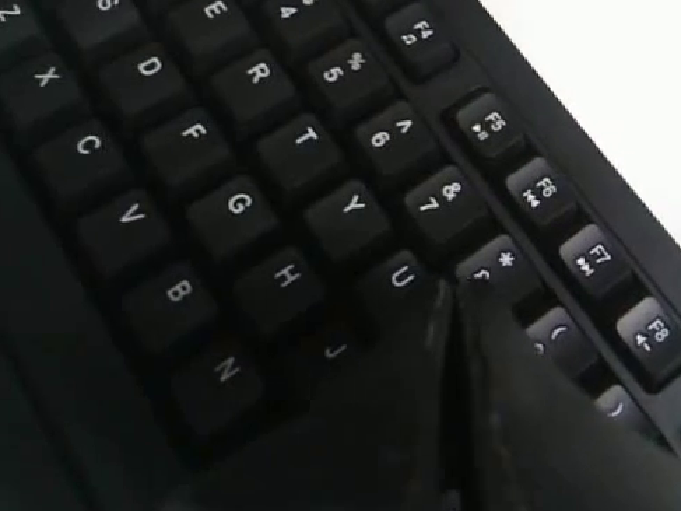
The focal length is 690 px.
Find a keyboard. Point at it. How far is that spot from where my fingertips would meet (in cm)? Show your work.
Where the fingertips would meet: pixel (453, 364), depth ≈ 12.0 cm
Keyboard: pixel (271, 125), depth ≈ 15.2 cm
Forward = object depth - fingertip depth = 15.2 - 12.0 = 3.2 cm
Right of the fingertips ≈ -4.0 cm
Down from the fingertips ≈ -4.4 cm
Total distance = √(forward² + right² + down²) = √(3.2² + (-4.0)² + (-4.4)²) = 6.8 cm
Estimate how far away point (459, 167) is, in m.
0.153
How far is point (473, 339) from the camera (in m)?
0.093
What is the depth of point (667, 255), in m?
0.152
